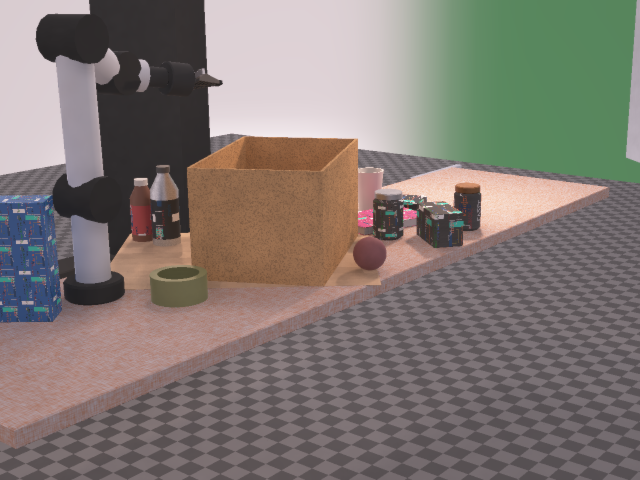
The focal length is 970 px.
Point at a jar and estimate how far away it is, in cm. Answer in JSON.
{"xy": [469, 204], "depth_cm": 218.8}
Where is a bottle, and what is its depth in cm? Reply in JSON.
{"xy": [165, 209], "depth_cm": 209.4}
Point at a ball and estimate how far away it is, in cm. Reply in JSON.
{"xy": [369, 253], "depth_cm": 188.4}
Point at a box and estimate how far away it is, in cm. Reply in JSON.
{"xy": [439, 224], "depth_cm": 206.3}
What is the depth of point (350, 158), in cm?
204.6
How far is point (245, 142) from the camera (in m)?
2.175
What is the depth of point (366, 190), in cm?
236.9
